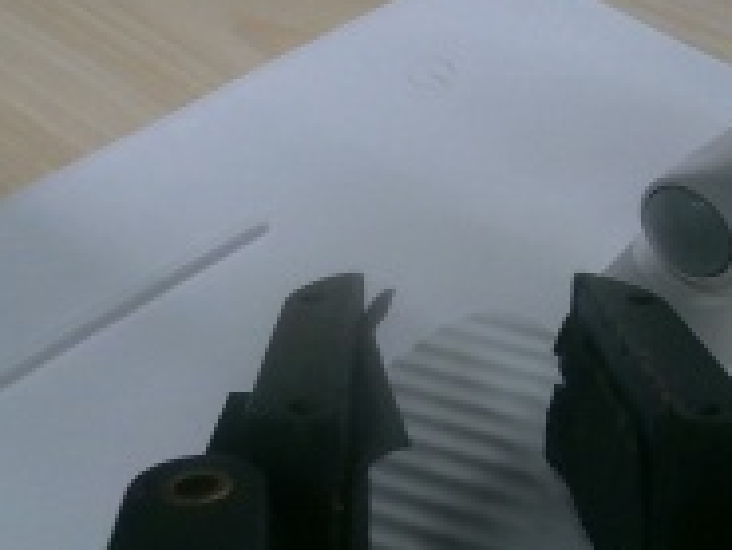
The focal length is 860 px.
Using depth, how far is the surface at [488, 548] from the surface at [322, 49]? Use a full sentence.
Measured point to point, the surface at [488, 548] and the surface at [322, 49] are 119 mm apart.
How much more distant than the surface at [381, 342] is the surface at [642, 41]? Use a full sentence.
Depth-wise, the surface at [642, 41] exceeds the surface at [381, 342] by 52 mm.
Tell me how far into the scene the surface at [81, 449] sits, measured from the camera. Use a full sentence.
The depth of the surface at [81, 449] is 103 mm.
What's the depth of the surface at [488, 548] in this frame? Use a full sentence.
Seen from the camera, the surface at [488, 548] lies at a depth of 89 mm.
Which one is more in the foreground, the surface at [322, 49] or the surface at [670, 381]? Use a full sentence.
Checking the surface at [322, 49] against the surface at [670, 381], the one with less depth is the surface at [670, 381].
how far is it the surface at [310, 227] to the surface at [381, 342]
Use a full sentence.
Going straight from the surface at [310, 227] to the surface at [381, 342] covers 33 mm.
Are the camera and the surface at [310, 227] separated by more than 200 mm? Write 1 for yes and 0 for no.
0
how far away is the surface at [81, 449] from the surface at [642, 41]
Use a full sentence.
The straight-line distance between the surface at [642, 41] and the surface at [81, 449] is 132 mm.
